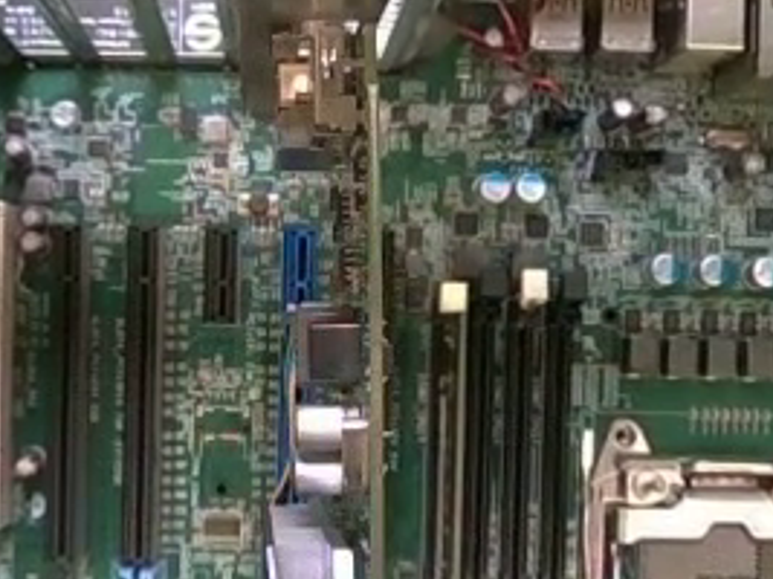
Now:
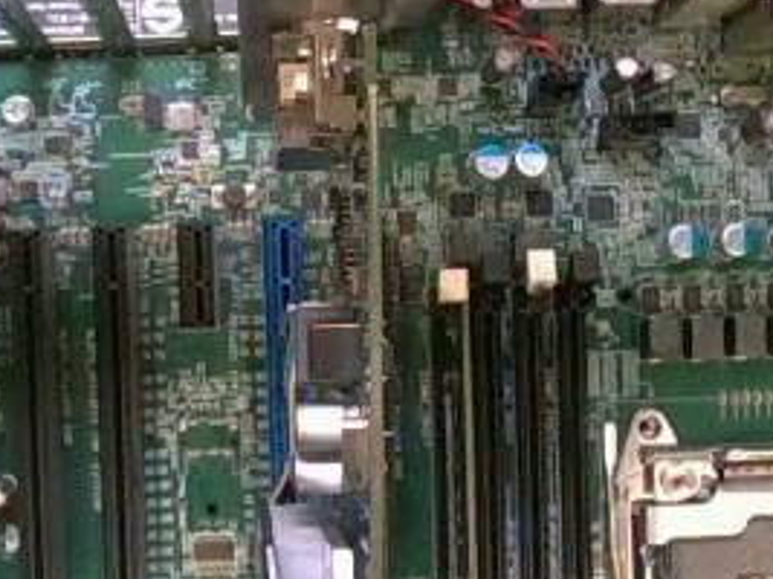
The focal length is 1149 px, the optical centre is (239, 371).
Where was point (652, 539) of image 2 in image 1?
[622, 539]
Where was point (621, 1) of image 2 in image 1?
[620, 47]
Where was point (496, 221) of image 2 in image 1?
[496, 240]
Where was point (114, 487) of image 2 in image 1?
[134, 463]
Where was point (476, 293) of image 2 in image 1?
[473, 305]
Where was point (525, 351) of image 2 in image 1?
[515, 361]
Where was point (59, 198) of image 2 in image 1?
[98, 197]
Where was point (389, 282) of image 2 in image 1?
[393, 289]
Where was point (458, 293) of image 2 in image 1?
[458, 305]
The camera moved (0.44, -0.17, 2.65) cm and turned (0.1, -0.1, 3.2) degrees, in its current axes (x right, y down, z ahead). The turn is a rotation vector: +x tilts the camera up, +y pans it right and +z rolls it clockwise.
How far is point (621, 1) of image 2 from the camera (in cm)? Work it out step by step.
Match in image 1: (620, 47)
Lens distortion: small
Corrected for the turn = (620, 47) rotated by (-0.1, 0.1, -3.2) degrees = (603, 28)
Shift in y = 28 - 1 = 27 px
Pixels from centre = 28 - 371 = -343 px
Depth = (focal length * move down - pixels from centre * move ahead) / shift = (1149 * (-0.17) - (-343) * 2.65) / 27 = (-195.33 - (-908.95)) / 27 = 713.62 / 27 = 26.4 cm
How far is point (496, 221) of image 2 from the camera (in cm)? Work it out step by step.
Match in image 1: (496, 240)
Lens distortion: small
Corrected for the turn = (496, 240) rotated by (-0.1, 0.1, -3.2) degrees = (490, 228)
Shift in y = 228 - 221 = 7 px, too small to triangulate
Depth ≈ 27.6 cm
